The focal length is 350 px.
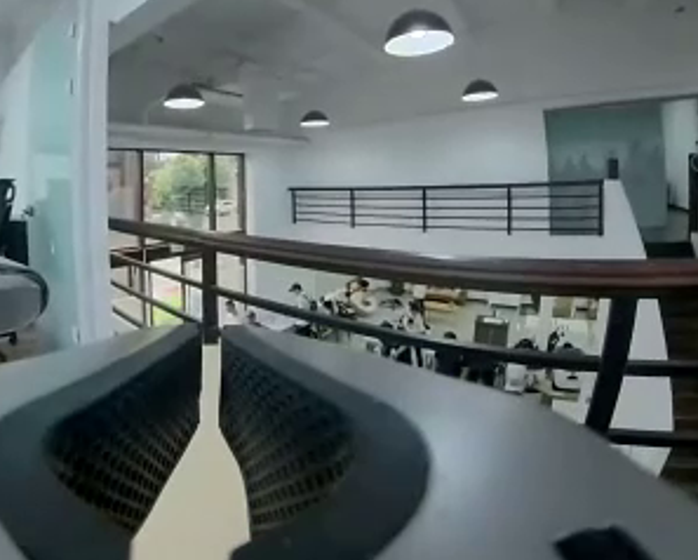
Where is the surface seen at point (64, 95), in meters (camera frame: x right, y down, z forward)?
(-1.555, -0.964, 1.358)

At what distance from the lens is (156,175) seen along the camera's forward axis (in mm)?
5567

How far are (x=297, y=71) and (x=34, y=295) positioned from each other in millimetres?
6862

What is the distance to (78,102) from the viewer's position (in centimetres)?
133.0

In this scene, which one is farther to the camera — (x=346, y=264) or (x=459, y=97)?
(x=459, y=97)

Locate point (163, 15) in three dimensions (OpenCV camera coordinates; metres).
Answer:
(-0.938, -1.413, 1.374)

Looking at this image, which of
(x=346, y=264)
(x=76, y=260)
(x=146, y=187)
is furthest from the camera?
(x=146, y=187)

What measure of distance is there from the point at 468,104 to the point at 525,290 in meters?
6.252

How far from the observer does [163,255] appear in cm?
597.6

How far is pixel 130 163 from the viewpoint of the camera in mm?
5274

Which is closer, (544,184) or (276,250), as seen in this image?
(276,250)

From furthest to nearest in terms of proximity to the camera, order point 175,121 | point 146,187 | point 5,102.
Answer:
1. point 146,187
2. point 175,121
3. point 5,102

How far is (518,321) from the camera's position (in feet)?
30.119

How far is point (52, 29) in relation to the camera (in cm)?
131.1

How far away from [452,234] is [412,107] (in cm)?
244.5

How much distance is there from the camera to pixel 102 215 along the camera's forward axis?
1.630m

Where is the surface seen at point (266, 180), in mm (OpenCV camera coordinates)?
(-1664, -2055, 7186)

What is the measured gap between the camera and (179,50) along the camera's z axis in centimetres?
421.9

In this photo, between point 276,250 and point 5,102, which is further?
point 5,102

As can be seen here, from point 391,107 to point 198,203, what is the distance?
13.947 ft

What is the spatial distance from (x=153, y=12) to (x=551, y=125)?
21.041 feet

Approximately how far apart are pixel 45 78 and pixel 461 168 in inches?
255.77

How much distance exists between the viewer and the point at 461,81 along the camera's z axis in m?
5.858
